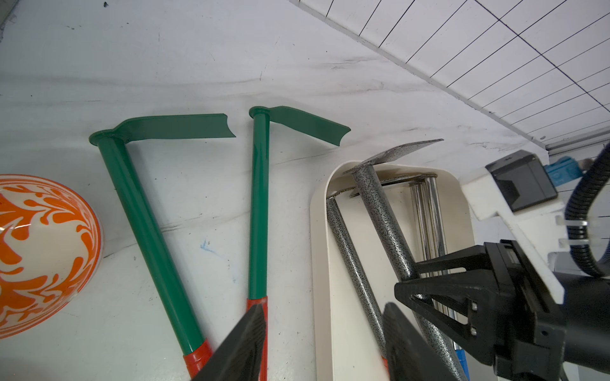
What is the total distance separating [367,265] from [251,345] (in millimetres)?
286

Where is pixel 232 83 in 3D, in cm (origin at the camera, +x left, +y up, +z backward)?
(11.9, 14.7, -30.8)

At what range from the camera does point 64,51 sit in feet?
0.783

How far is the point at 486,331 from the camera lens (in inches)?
6.10

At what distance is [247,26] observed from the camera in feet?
1.097

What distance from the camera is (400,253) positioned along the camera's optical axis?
0.662 ft

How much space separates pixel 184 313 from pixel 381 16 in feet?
1.778

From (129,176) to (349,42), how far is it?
0.412 meters

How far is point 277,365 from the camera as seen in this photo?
264 millimetres

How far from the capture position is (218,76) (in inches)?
11.88

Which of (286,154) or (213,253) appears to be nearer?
(213,253)

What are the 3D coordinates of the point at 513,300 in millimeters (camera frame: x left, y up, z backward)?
(-134, -69, -144)

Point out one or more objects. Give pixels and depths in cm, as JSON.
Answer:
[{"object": "green hoes", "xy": [259, 197], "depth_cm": 27.0}]

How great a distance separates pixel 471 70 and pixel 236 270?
609mm

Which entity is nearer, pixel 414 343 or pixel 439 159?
pixel 414 343

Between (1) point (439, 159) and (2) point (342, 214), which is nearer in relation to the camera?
(2) point (342, 214)

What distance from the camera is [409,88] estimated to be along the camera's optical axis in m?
0.458

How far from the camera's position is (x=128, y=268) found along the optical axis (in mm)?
226
